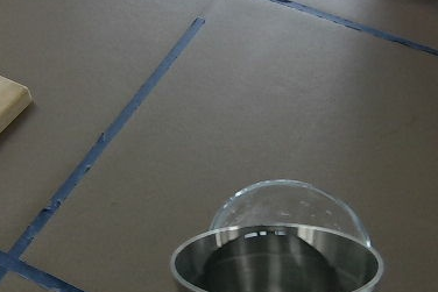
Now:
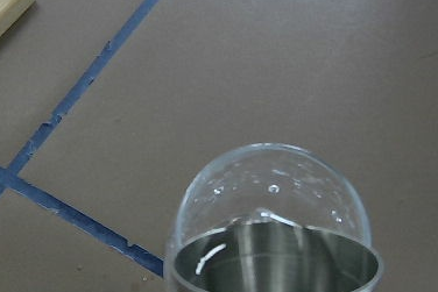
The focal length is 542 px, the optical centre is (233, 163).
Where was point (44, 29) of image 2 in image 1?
[42, 125]
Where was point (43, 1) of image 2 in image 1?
[40, 101]
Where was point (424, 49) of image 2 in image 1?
[386, 128]
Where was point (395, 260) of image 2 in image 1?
out of view
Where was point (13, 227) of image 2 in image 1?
out of view
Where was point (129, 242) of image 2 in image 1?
out of view
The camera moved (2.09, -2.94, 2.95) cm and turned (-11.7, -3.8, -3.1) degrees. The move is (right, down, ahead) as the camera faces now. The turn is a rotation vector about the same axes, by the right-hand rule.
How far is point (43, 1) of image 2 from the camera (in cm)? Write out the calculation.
Same point in image 1: (40, 101)
Lens distortion: small
Corrected for the turn = (40, 101) rotated by (11.7, 3.8, 3.1) degrees = (78, -23)
Disparity in x = 78 − 43 = 35 px
Pixels from centre = 78 − 233 = -155 px
Depth = (focal length × move right − pixels from centre × move ahead) ÷ disparity = (542 × 2.09 − (-155) × 2.95) ÷ 35 = (1132.78 − (-457.25)) ÷ 35 = 1590.03 ÷ 35 = 45.4 cm
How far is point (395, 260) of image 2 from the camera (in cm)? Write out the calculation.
Same point in image 1: out of view, so can't triangulate
Depth ≈ 37.1 cm
